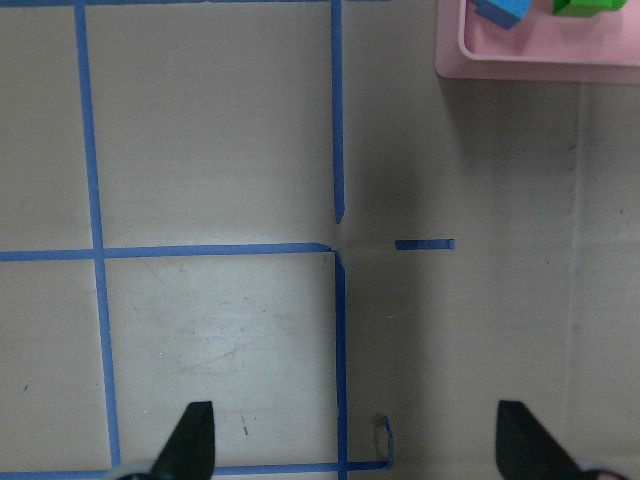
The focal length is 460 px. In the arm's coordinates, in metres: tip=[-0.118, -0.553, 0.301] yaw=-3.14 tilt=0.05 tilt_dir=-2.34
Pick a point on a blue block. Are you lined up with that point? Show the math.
Blue block: at (510, 15)
Spot straight below the gripper: (327, 273)
Offset right in the picture ≈ 0.165 m
Offset up in the picture ≈ 0.234 m
Picture right, in the arm's axes = (cos(yaw), sin(yaw)) = (cos(-3.14), sin(-3.14)) = (-1.000, -0.002)
Picture up, in the arm's axes = (-sin(yaw), cos(yaw)) = (0.002, -1.000)
Move = offset right × picture right + offset up × picture up = 0.165 × (-1.000, -0.002) + 0.234 × (0.002, -1.000) = (-0.165, -0.234) m
Goal = tip + move = (-0.118, -0.553) + (-0.165, -0.234) = (-0.283, -0.787) m
Length of the move = √((-0.165)² + (-0.234)²) = 0.286 m
Lined up (within 0.02 m)? 0.286 ≥ 0.02, so no
